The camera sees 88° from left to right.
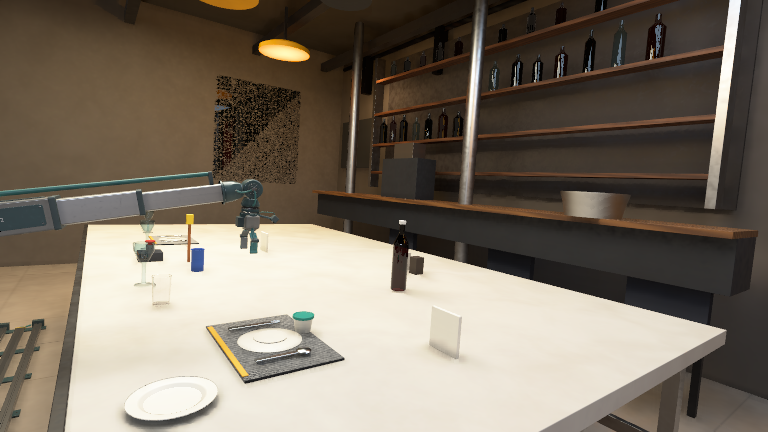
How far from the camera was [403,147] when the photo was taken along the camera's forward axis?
15.188 ft

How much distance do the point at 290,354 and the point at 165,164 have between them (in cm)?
556.4

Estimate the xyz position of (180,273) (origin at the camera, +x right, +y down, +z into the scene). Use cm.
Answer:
(-102.2, 28.9, 199.3)

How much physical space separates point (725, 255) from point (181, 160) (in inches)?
242.79

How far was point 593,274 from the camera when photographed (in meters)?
3.595

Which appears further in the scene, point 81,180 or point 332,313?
point 81,180

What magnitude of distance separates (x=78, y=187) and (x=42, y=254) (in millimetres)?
5176

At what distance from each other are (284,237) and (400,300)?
197.9 cm

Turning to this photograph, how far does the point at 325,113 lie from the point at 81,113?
3524mm

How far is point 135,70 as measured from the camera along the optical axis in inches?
212.75

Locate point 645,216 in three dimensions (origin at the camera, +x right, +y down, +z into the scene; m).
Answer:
(2.148, 0.004, 3.260)

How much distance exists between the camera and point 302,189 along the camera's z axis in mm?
7004

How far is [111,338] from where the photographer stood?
117.3 centimetres

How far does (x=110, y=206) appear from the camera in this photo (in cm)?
119.0

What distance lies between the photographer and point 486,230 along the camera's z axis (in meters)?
3.515

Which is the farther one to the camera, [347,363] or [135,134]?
[135,134]

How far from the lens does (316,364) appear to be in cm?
107.3

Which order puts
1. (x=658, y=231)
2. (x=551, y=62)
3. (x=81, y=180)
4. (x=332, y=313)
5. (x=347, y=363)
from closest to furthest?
1. (x=347, y=363)
2. (x=332, y=313)
3. (x=658, y=231)
4. (x=551, y=62)
5. (x=81, y=180)

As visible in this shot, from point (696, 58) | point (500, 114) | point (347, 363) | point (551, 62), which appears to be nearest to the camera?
point (347, 363)

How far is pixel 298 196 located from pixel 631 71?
17.120ft

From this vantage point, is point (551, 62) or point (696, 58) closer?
point (696, 58)

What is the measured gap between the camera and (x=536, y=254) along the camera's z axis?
3.116 m

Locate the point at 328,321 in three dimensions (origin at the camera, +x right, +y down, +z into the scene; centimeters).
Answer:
(-20.1, 38.2, 143.5)
